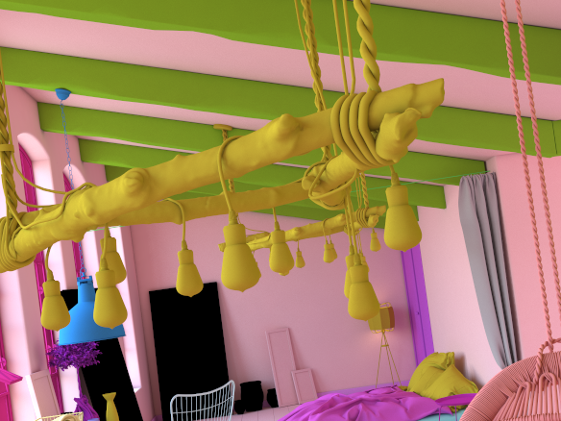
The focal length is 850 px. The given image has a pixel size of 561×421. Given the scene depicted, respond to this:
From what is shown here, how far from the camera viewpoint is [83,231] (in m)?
2.67

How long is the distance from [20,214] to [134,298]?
10.7 metres

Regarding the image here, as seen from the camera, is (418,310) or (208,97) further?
(418,310)

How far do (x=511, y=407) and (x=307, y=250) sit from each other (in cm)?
1223

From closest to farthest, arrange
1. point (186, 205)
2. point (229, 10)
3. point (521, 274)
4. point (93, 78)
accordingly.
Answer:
point (186, 205)
point (229, 10)
point (93, 78)
point (521, 274)

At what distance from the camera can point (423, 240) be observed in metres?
12.5

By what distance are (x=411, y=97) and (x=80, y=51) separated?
5.01 m

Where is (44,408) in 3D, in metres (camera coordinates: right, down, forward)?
(-1.97, 1.66, 7.02)

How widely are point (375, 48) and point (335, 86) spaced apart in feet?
14.9

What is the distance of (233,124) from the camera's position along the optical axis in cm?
866

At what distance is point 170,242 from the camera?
1437 centimetres

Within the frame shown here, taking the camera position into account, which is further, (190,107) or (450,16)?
(190,107)

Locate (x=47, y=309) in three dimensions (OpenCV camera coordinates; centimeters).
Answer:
(-81, 35, 294)

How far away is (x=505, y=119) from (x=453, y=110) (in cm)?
42

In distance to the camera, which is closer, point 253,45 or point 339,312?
point 253,45

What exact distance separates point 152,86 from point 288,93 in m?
1.07

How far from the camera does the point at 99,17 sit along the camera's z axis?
4811 mm

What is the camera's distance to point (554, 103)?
6.36 meters

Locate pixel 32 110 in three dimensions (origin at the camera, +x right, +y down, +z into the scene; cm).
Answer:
(-245, -98, 852)

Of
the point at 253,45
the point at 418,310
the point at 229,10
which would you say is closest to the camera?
the point at 229,10

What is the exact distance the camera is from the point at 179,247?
14.4 metres

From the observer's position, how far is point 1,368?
21.8 feet

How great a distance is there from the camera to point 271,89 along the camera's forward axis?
681cm
